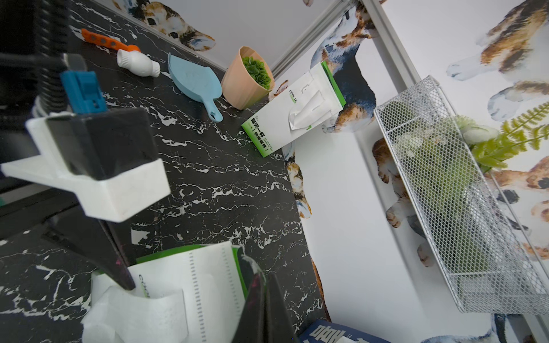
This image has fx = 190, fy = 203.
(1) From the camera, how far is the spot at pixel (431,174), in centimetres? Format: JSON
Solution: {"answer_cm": 35.9}
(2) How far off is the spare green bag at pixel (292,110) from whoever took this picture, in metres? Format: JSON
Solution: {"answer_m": 0.494}
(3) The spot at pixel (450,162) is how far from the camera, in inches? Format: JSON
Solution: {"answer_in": 13.3}
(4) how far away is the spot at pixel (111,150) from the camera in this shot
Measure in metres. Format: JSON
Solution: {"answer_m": 0.082}
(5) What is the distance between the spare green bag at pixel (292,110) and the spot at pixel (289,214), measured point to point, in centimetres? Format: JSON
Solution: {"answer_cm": 29.3}
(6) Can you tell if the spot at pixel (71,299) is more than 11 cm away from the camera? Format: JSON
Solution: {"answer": true}
